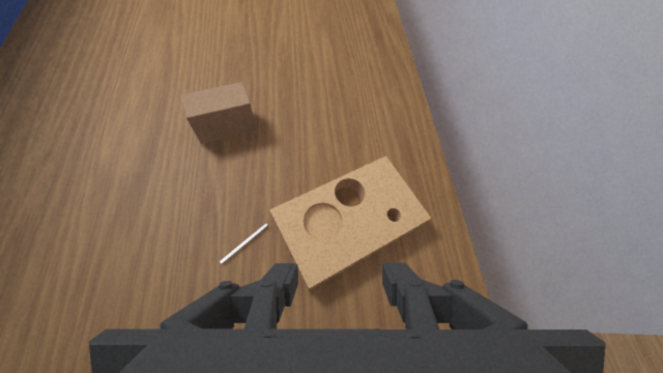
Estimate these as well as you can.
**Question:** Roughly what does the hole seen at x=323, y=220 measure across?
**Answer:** 5.4 centimeters

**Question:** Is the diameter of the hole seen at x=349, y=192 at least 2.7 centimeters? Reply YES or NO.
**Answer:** YES

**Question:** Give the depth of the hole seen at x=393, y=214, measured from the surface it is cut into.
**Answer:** 3.0 centimeters

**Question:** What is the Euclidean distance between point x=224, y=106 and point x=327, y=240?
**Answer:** 24.6 centimeters

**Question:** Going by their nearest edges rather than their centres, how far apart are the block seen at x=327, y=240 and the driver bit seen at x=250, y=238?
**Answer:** 1.0 centimeters

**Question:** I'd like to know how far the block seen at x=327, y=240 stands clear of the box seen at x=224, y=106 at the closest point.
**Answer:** 15.4 centimeters

